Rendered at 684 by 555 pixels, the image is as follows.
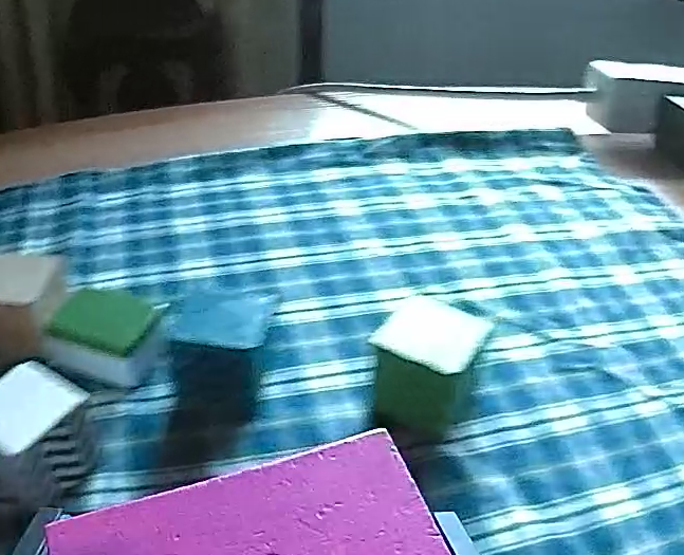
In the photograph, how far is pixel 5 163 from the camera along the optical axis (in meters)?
0.381

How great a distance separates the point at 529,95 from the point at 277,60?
31.1cm

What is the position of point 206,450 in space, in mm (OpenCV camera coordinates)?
(-43, 56, 201)

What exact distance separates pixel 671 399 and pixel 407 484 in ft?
0.578

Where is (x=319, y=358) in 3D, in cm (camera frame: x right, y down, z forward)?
(-0.8, 3.0, 23.8)

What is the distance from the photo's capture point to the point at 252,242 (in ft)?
0.981

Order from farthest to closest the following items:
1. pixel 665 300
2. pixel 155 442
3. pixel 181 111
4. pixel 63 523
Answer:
pixel 181 111 > pixel 665 300 > pixel 155 442 > pixel 63 523

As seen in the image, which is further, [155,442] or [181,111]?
[181,111]

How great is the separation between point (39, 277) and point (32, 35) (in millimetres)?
490

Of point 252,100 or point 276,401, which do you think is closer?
point 276,401

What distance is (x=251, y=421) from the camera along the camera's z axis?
0.695 feet

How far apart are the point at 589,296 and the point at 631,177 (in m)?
0.155

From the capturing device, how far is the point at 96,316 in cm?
22.4

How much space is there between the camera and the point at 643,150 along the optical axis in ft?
1.411

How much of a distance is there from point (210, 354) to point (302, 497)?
113 mm

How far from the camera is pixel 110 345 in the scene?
21.4 cm

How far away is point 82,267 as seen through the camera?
0.920ft

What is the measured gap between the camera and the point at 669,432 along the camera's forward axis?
8.42 inches

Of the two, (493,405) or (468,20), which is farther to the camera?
(468,20)

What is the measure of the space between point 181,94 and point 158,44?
60 millimetres

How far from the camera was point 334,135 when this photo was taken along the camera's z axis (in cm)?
40.9

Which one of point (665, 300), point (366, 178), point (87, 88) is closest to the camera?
point (665, 300)

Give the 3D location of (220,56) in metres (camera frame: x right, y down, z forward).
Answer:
(-0.121, -0.235, 0.650)
